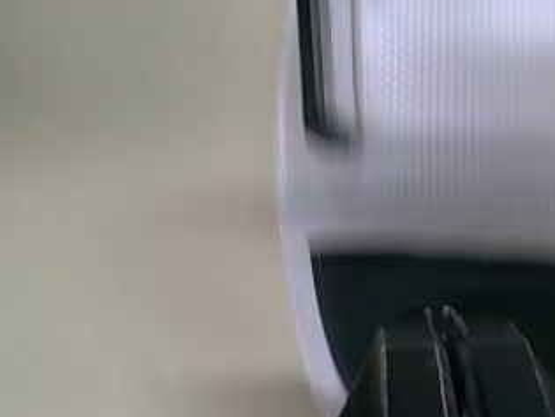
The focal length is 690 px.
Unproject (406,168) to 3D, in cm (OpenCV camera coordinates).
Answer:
(1.9, -0.6, 10.4)

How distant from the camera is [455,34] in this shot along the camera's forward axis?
100 mm

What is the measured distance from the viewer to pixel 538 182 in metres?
0.10

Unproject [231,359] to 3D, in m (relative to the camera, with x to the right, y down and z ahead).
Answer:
(-0.009, 0.030, 0.139)

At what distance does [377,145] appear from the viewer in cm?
10.3

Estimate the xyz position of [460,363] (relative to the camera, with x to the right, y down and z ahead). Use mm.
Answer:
(20, 17, 74)

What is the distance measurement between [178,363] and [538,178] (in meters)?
0.08

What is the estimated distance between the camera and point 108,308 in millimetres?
144

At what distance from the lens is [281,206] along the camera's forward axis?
144mm

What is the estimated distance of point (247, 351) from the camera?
0.14m

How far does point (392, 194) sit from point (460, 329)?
0.03m

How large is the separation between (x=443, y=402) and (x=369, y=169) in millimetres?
46

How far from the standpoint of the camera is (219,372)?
0.14 m

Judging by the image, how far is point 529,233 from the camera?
0.350 feet

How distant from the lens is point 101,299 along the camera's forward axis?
0.14 m

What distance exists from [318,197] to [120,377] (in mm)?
59

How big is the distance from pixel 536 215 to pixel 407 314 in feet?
0.08
